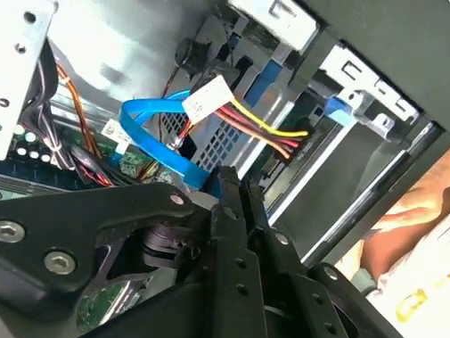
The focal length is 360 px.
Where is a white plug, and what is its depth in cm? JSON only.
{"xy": [213, 93], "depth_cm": 17.2}
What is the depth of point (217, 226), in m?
0.113
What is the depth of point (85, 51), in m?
0.265
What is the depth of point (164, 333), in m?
0.070
